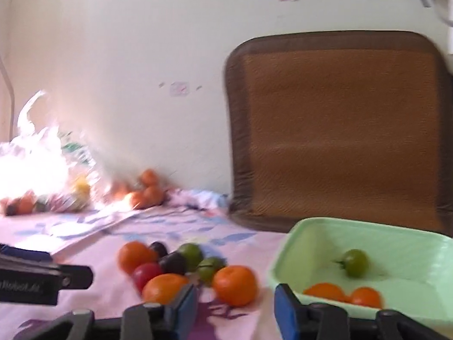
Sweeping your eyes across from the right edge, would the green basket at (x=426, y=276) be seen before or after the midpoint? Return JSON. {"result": "before"}
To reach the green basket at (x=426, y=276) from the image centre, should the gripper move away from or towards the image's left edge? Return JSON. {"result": "away from"}
